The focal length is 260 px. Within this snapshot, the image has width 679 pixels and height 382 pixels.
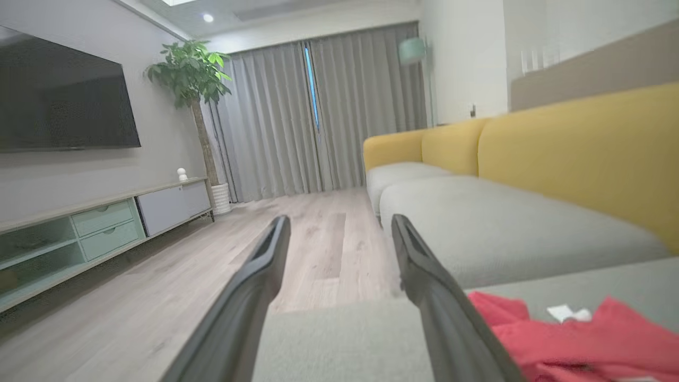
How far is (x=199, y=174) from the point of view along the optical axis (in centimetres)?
319.1

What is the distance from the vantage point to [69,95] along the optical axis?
1650 millimetres

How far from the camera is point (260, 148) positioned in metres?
3.691

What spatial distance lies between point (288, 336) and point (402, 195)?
3.250ft

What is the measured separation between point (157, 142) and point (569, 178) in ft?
10.344

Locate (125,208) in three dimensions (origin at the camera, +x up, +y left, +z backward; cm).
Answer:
(-3.3, 147.6, -175.1)

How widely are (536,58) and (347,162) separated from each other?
2421mm

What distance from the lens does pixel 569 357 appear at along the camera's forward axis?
205 millimetres

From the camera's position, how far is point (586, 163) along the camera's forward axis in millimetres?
803

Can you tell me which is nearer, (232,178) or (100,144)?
(100,144)

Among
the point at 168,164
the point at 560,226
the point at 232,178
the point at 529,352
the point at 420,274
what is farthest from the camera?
the point at 232,178

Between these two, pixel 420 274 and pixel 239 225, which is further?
pixel 239 225

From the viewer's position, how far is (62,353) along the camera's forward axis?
3.140ft

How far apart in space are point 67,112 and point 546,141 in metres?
2.708

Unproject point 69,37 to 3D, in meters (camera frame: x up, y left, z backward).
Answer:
(1.206, 1.963, -1.746)

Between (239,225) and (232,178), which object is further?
(232,178)

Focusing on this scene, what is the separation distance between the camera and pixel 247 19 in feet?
10.343

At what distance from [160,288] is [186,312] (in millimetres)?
405

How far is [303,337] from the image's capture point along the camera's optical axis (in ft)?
1.209

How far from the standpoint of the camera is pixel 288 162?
3717 mm

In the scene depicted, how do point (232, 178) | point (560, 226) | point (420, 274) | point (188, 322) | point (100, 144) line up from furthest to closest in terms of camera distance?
point (232, 178) > point (100, 144) > point (188, 322) > point (560, 226) > point (420, 274)

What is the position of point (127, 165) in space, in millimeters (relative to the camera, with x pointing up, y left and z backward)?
(329, 1824, -2178)

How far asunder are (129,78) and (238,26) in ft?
5.301
